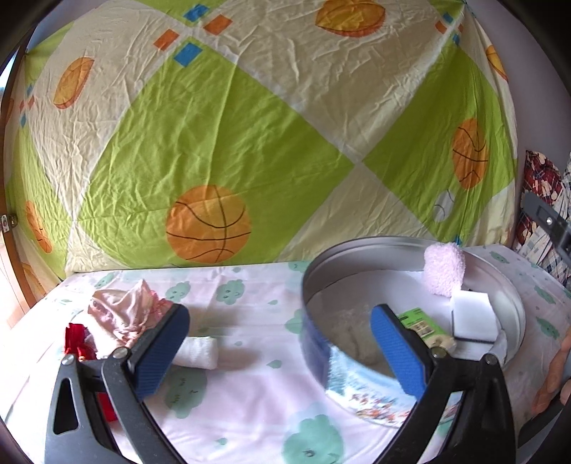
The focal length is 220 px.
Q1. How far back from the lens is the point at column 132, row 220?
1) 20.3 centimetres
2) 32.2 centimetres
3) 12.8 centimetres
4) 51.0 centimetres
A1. 2)

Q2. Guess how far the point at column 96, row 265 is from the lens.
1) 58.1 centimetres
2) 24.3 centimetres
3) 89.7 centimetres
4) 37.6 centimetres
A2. 4)

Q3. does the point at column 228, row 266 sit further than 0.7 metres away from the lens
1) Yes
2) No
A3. 2)

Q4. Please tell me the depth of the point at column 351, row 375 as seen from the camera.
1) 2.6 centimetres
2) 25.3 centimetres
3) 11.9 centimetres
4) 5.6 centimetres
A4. 3)

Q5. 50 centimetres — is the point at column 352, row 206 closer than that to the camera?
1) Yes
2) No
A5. 1)

